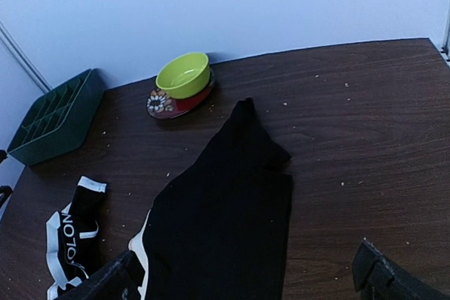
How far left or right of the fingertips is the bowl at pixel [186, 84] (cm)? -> 10.8 cm to the left
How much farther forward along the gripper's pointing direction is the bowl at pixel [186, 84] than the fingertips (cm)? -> Approx. 37.8 cm
